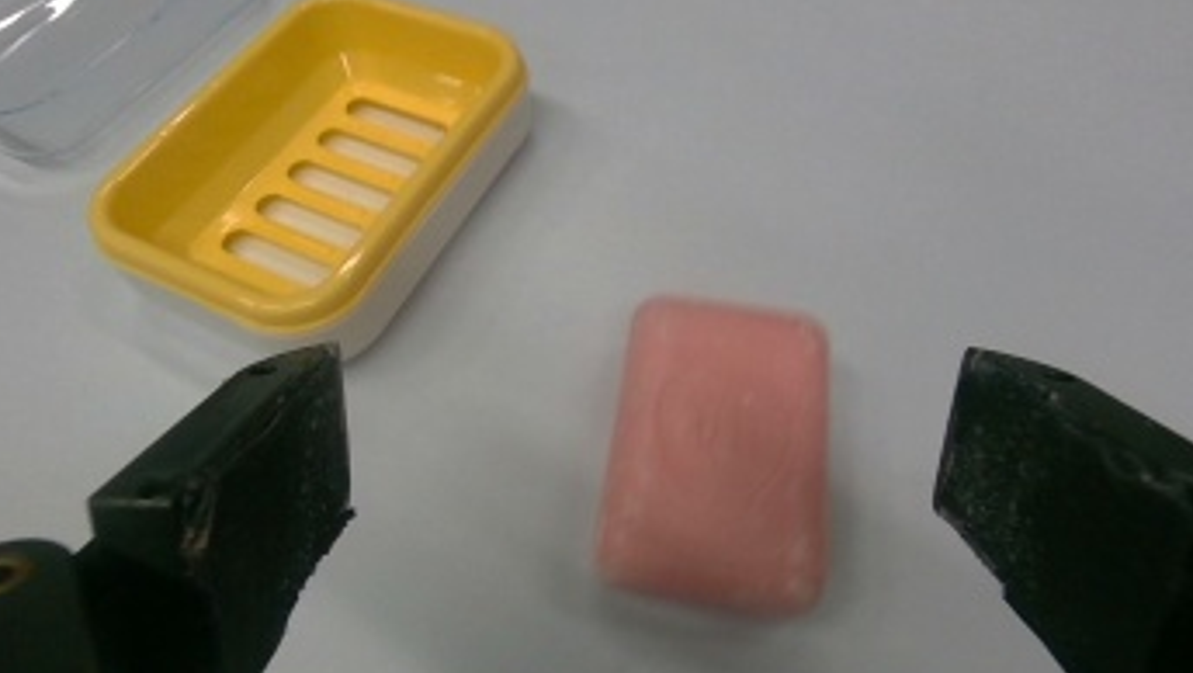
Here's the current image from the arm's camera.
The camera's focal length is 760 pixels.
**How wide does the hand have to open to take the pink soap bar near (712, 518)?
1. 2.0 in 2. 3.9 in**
1

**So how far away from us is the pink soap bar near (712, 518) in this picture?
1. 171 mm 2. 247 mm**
1

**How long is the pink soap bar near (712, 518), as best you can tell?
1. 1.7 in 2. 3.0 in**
2

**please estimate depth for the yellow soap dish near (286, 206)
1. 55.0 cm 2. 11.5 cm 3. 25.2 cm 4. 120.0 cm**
3

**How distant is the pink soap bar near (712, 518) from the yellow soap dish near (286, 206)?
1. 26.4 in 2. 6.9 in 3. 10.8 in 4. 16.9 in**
2

